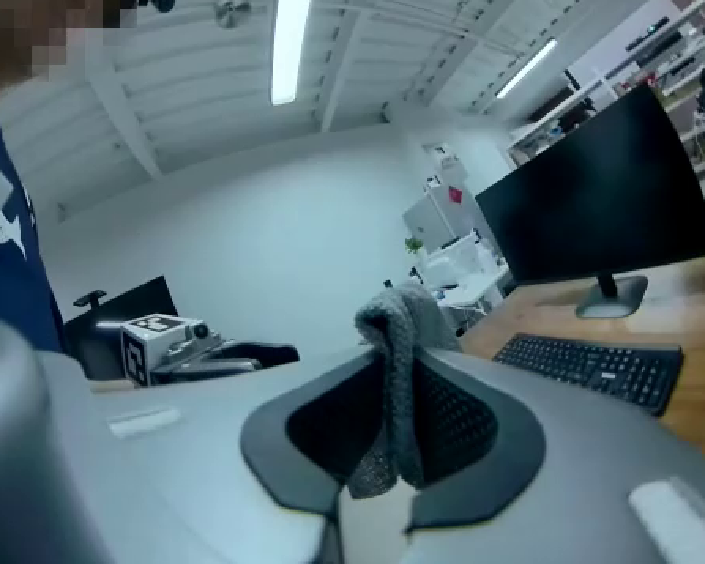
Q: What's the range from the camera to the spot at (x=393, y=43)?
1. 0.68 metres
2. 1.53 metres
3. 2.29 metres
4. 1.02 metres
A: 2.
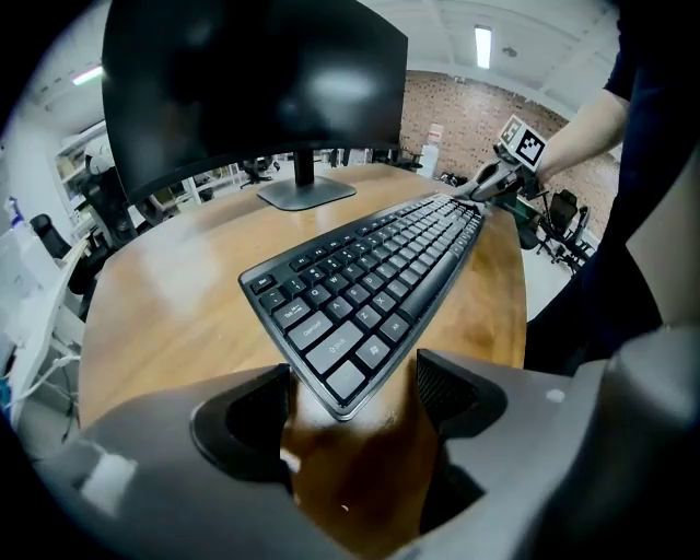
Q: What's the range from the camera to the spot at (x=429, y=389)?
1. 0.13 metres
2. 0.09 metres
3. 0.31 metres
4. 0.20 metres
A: 2.
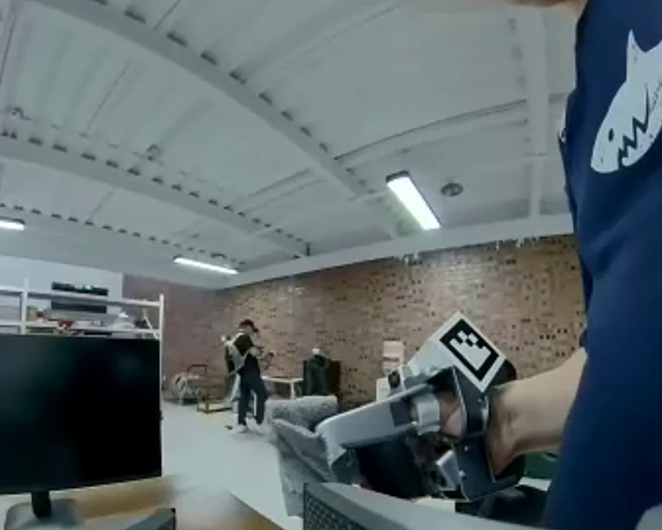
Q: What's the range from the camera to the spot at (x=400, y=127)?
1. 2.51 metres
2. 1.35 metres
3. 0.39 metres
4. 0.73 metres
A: 1.
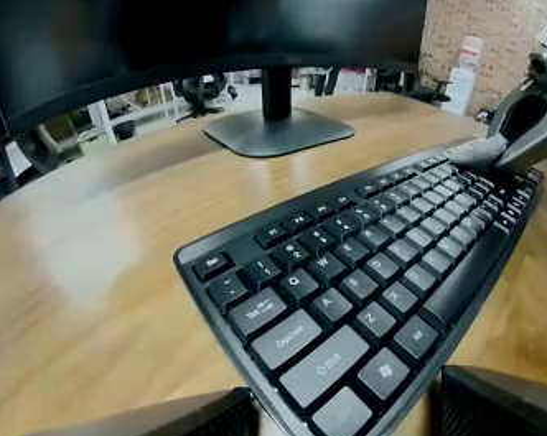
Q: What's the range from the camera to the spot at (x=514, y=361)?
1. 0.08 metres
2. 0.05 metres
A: 1.
